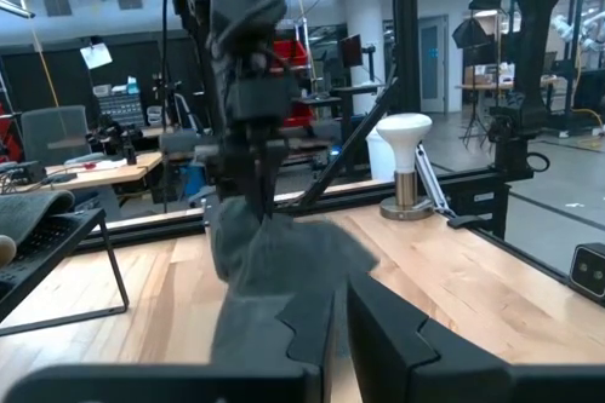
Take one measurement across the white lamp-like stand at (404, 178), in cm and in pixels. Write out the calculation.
Actual span ≈ 18.4 cm
Edge pixels: (404, 114), (404, 220)
Apparent span = 220 − 114 = 106 px
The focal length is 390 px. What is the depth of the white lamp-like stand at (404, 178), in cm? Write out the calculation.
Distance from the camera = focal length × actual span / apparent span = 390 × 18.4 / 106 = 67.7 cm
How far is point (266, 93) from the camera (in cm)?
33.8
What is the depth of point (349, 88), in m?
3.784
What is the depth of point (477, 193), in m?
0.839
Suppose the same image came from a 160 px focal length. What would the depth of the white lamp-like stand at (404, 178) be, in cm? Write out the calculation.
Distance from the camera = focal length × actual span / apparent span = 160 × 18.4 / 106 = 27.8 cm
